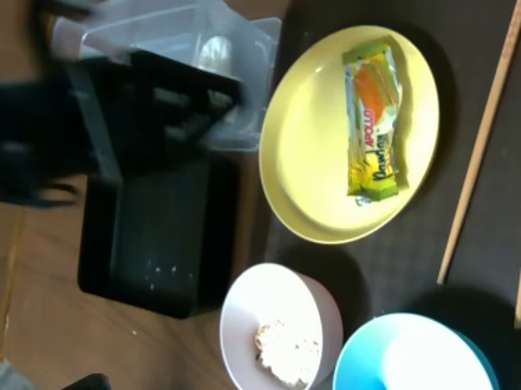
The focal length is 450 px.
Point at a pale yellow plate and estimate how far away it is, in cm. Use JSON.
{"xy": [302, 150], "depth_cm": 42.2}
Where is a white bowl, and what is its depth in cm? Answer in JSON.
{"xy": [272, 295], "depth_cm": 41.2}
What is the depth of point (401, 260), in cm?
35.5
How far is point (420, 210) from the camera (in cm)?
34.7
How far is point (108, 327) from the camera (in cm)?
62.7
